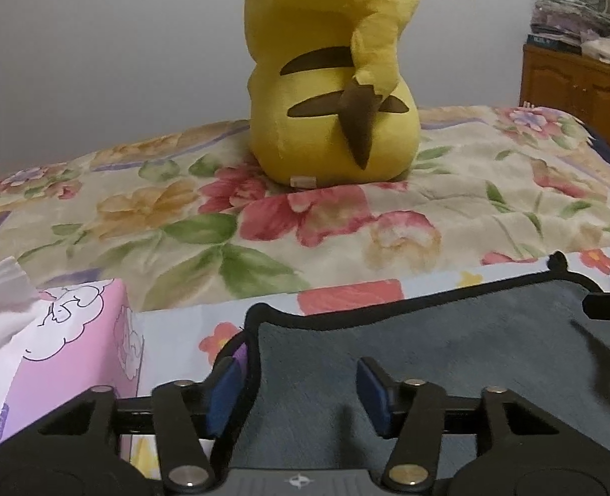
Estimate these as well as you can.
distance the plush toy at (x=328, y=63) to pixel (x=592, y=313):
14.8 inches
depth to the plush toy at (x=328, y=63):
16.0 inches
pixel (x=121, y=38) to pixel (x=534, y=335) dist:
58.4 inches
